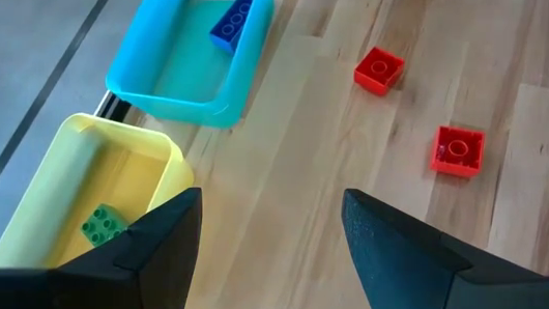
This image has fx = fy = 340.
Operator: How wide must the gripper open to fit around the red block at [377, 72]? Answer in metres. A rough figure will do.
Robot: 0.03 metres
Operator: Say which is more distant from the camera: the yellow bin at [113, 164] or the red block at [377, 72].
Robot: the yellow bin
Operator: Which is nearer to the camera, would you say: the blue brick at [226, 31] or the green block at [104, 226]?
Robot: the green block
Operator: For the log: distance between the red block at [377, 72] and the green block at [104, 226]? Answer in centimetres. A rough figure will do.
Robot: 29 centimetres
